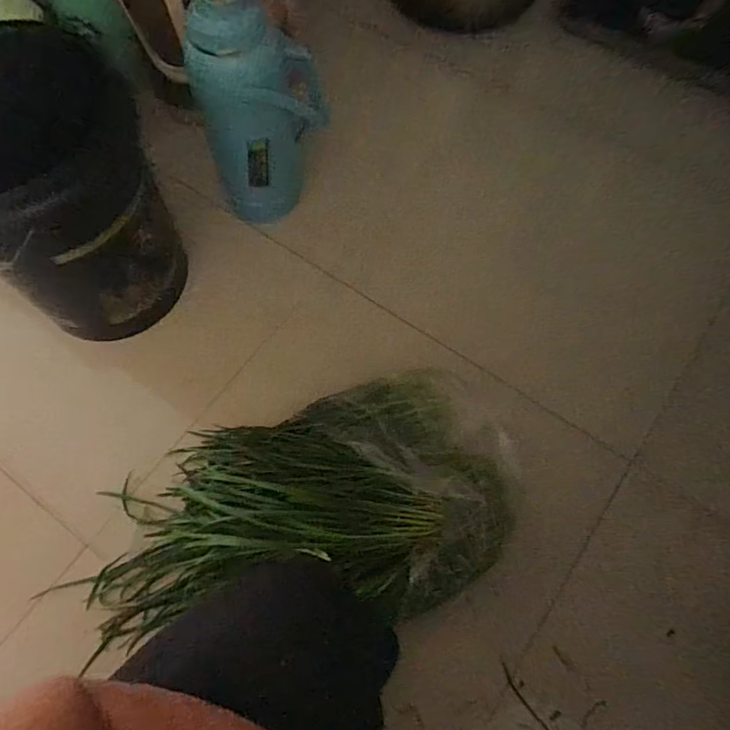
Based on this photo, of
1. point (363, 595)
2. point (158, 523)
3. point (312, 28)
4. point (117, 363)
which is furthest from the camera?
point (312, 28)

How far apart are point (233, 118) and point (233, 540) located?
658 millimetres

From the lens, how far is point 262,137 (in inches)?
35.18

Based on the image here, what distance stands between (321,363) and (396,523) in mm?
310

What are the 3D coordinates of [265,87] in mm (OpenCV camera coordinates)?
(-154, -427, 829)

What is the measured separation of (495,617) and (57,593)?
0.642 meters

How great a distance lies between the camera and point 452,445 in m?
0.741

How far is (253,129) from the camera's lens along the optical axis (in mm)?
878

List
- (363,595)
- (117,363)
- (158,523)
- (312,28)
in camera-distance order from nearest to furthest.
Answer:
(363,595) → (158,523) → (117,363) → (312,28)

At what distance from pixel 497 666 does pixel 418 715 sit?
0.126 metres

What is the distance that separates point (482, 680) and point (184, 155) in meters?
1.021

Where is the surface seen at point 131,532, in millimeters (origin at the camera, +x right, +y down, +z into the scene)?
(-357, 256, 788)

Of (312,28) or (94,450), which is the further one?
(312,28)

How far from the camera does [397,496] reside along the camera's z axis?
71.2 cm

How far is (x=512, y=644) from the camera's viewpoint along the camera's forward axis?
28.81 inches

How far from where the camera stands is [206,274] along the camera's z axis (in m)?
1.015

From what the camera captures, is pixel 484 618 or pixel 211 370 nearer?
pixel 484 618

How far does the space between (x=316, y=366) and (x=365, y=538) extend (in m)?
0.314

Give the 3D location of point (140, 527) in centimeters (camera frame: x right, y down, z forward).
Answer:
(-34.4, 25.0, 79.0)

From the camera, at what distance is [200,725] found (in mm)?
237

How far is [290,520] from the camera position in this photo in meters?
0.713

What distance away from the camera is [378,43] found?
54.29 inches

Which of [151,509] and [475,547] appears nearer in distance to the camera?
[475,547]
